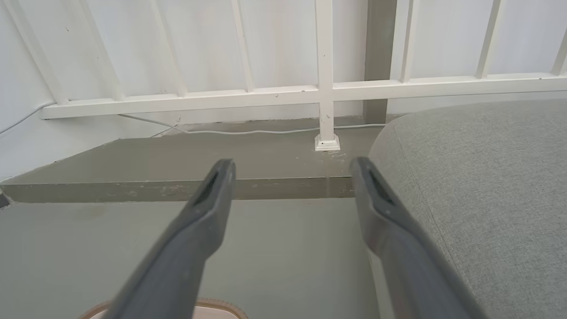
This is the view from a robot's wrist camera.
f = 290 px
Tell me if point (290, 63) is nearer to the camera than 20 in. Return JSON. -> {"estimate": false}
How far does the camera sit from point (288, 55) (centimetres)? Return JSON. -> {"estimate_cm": 95.1}
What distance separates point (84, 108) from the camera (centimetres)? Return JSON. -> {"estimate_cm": 83.7}
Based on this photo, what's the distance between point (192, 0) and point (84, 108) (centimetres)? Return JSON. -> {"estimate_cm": 45.7}
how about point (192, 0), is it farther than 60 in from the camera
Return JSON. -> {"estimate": false}
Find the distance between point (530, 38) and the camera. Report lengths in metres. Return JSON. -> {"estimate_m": 0.851}
